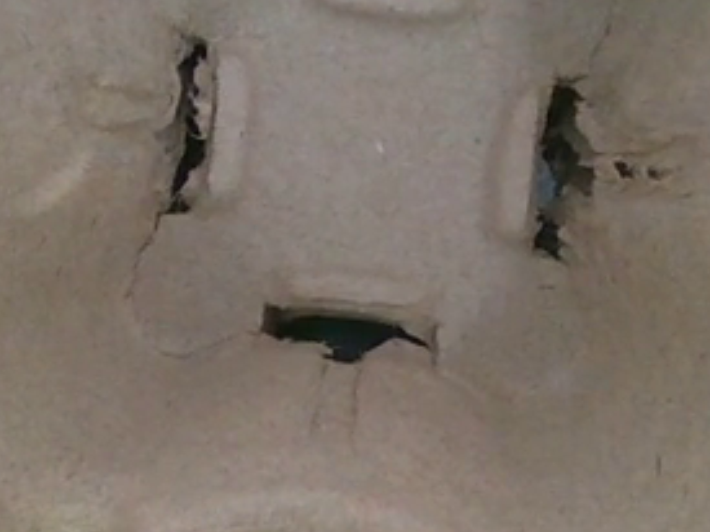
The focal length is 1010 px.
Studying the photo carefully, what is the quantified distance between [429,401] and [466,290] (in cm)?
1.4

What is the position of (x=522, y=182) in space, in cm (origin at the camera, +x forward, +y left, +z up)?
(11.0, -1.8, 0.9)

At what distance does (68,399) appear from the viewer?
0.090 metres

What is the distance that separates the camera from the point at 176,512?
8.3 cm

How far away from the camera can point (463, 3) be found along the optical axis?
0.356 feet

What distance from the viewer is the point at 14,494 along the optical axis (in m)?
0.083

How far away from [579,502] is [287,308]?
0.121 feet

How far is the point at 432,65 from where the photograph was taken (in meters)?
0.109

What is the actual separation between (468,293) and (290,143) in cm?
2.5

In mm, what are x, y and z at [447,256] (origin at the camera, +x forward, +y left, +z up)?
(109, -10, 1)

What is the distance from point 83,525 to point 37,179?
0.100ft

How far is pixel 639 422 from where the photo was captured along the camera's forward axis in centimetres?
9.4

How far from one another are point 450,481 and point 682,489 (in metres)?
0.020

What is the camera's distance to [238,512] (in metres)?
0.083

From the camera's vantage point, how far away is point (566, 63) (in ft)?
0.355

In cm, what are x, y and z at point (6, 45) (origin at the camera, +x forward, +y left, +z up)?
(8.4, 2.9, 1.9)

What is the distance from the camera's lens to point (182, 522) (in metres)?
0.082
